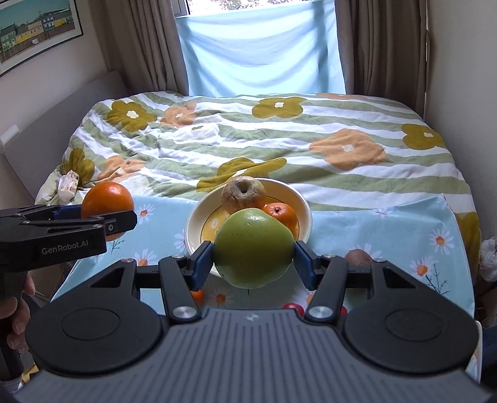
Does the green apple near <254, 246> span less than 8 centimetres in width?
Yep.
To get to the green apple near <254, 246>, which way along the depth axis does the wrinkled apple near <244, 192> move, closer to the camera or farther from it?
Closer.
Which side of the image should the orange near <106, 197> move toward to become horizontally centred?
Right.
